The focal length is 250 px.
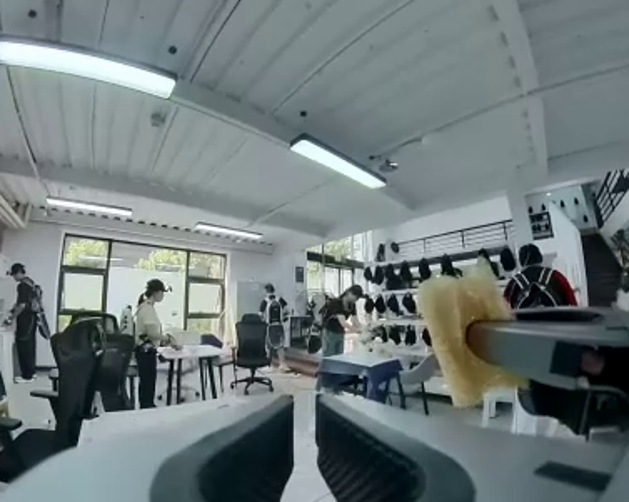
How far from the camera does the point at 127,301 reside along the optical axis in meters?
4.072

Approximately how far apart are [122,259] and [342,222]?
14.410 feet

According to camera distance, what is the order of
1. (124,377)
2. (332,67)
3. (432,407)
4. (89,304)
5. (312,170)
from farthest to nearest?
(89,304), (312,170), (432,407), (332,67), (124,377)

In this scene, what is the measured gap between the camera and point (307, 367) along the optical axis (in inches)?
164.20

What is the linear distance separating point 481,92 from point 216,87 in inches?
85.73

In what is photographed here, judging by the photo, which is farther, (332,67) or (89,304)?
(89,304)

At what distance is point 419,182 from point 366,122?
4.689 feet

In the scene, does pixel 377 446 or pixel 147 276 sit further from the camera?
pixel 147 276

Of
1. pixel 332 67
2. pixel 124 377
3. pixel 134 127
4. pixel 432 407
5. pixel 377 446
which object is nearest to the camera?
pixel 377 446

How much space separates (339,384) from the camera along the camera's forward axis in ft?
8.128

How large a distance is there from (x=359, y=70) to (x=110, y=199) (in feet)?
12.003

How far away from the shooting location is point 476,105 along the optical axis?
6.284 ft

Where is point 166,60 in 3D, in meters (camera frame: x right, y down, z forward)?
(-1.033, -1.394, 1.407)

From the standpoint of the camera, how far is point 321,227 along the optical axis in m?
4.917

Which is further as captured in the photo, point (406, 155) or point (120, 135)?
point (406, 155)

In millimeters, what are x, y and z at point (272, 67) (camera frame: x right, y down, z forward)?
(-287, -1358, 1626)

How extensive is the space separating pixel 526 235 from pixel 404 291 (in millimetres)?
1666

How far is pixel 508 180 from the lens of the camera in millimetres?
2790

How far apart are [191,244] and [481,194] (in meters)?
5.275

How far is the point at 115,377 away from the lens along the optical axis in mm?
1224

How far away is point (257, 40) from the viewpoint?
1.402 metres

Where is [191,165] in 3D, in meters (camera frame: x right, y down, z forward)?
(-1.479, -1.055, 2.784)

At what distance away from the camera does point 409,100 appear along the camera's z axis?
1.949m
